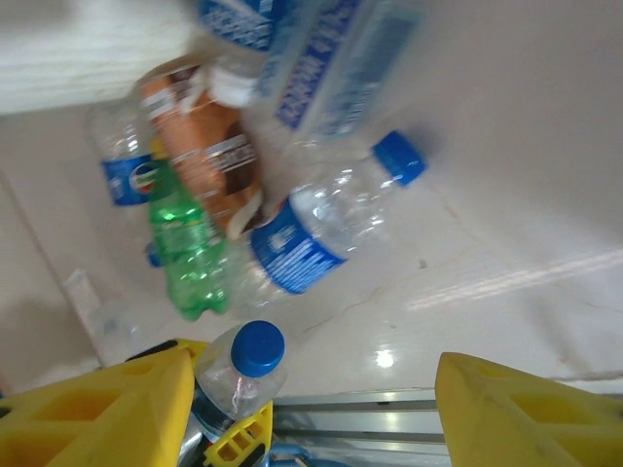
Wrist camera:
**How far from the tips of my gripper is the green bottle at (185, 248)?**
~24.0 cm.

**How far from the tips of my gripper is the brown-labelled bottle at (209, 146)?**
~20.8 cm.

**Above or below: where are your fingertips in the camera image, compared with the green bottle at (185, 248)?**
Below.

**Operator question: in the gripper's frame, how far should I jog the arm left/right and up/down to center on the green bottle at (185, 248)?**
Left by 10.4 cm / down by 7.8 cm.

